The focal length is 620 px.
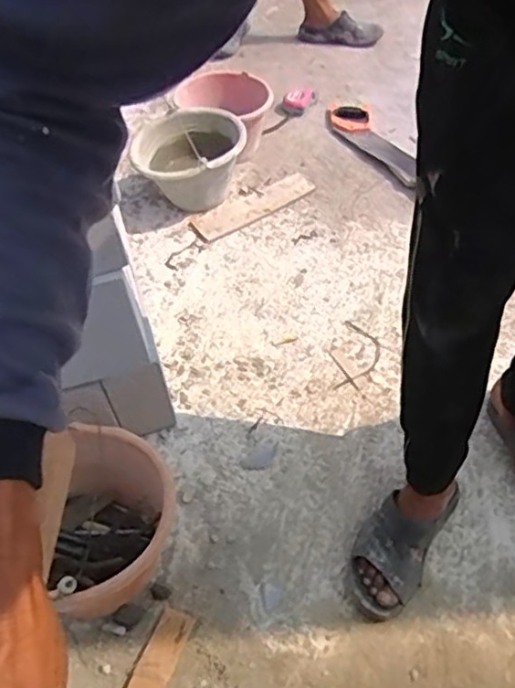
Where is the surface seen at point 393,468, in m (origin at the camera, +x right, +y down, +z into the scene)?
(0.239, 0.218, 1.080)

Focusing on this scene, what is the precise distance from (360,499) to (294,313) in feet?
1.486

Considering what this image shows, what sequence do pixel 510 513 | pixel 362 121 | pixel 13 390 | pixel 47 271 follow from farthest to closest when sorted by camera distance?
pixel 362 121 > pixel 510 513 > pixel 47 271 > pixel 13 390

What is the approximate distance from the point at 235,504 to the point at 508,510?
1.513 ft

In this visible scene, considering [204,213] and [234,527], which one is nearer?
[234,527]

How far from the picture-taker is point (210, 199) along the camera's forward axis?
60.57 inches

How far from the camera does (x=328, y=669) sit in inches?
34.96

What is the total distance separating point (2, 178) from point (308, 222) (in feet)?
4.332

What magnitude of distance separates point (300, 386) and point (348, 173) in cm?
72.5

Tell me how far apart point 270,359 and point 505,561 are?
1.853ft

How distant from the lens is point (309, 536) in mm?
1017

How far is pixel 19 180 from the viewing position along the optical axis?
0.878ft

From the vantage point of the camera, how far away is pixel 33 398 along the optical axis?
10.27 inches

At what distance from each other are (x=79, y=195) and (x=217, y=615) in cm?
81.3

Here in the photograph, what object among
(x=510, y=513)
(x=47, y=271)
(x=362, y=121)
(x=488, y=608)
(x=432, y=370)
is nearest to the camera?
(x=47, y=271)

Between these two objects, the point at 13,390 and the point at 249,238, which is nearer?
the point at 13,390

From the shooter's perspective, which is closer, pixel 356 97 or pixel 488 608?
pixel 488 608

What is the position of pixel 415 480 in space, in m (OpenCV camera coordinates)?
(0.235, 0.202, 0.910)

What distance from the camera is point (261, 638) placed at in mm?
924

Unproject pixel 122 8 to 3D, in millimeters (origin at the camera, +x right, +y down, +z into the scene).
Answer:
(-51, -128, 237)

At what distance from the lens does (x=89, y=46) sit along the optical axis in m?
0.247

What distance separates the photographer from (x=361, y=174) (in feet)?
5.429

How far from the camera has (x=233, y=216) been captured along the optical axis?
1.563 metres
